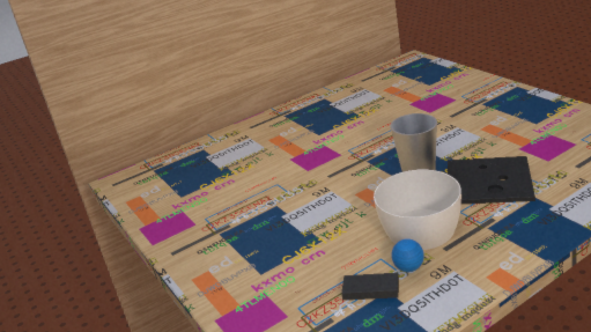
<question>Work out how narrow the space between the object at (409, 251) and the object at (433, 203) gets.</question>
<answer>approximately 9 mm</answer>
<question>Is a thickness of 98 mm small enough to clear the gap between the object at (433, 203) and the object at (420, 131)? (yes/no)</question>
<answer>no</answer>
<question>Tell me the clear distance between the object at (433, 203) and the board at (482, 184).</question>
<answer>approximately 19 mm</answer>
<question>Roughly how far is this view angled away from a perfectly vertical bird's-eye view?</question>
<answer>approximately 61°</answer>
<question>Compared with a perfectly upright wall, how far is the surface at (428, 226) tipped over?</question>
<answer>approximately 6°</answer>
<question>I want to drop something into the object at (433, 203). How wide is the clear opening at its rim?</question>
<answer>approximately 119 mm</answer>
